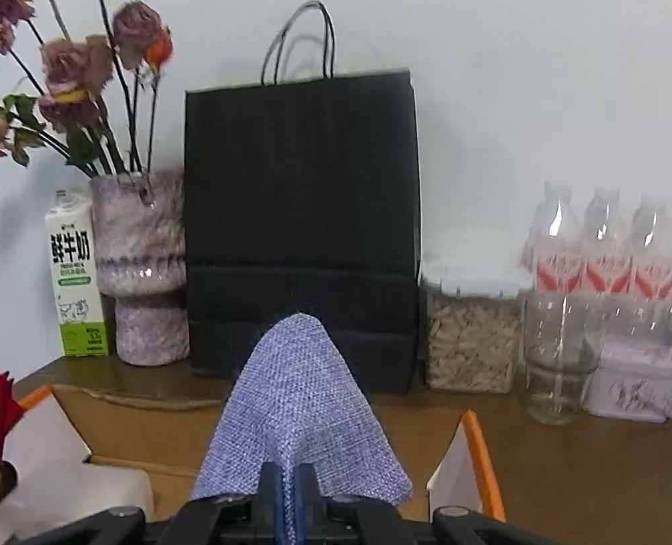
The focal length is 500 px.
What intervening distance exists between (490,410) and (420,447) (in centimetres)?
17.1

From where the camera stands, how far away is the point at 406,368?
19.80 inches

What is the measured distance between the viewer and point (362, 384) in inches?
20.33

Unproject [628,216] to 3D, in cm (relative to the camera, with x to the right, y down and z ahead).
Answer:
(35.0, -8.1, 52.1)

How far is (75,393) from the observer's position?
1.153ft

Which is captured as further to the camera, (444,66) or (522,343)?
(444,66)

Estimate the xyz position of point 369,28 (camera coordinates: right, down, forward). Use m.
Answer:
(0.046, -0.302, 0.559)

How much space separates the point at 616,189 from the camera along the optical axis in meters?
0.503

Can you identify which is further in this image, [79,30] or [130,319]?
[79,30]

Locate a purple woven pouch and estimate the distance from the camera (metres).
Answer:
(299, 410), 0.156 metres

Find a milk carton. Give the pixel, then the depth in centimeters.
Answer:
(75,276), 60.2 centimeters

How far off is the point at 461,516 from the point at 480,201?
0.529 metres

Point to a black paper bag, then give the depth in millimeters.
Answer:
[302, 223], 510 millimeters

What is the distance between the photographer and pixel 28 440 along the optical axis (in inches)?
11.99

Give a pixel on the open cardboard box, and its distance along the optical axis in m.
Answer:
[476, 463], 0.260 m

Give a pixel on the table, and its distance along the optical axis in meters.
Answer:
(619,476), 0.342 meters

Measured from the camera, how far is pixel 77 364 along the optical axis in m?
0.596

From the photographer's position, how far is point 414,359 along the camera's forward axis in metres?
0.508

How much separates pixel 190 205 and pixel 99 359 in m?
0.257

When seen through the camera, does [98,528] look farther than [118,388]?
No

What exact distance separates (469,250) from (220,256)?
29.2cm

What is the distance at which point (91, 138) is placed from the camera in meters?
0.515
